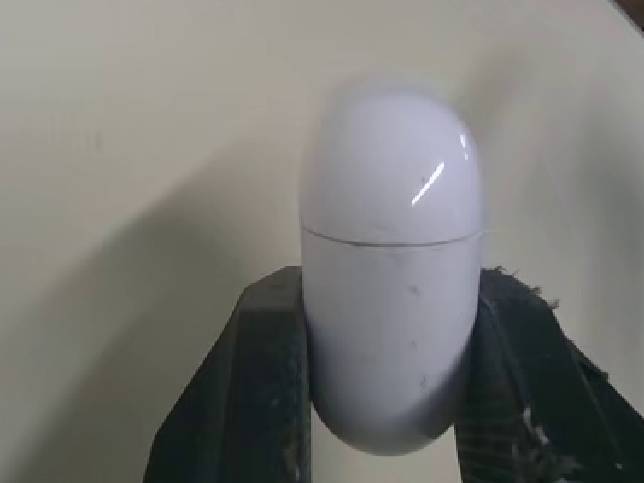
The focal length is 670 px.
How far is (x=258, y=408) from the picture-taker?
2.54 inches

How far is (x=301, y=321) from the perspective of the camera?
7.7cm

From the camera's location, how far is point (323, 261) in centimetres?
7.4

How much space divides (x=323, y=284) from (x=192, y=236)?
0.057 meters

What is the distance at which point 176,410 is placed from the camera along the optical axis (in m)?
0.066

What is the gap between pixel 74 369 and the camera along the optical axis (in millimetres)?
100

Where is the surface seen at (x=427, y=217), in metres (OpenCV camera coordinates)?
(0.011, -0.003, 0.071)

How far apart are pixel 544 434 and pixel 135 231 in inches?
3.18

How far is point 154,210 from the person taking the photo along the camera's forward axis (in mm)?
125

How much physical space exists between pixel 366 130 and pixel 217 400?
3.2 cm

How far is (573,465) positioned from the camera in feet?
0.201

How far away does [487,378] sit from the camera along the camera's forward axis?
0.072 metres

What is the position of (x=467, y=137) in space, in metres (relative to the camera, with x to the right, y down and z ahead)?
(0.017, -0.012, 0.078)

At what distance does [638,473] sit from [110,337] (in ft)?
0.253

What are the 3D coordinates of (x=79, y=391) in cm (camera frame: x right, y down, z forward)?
(-3.6, 2.2, 9.9)

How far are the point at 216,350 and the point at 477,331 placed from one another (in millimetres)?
29

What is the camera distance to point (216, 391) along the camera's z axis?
0.067 m
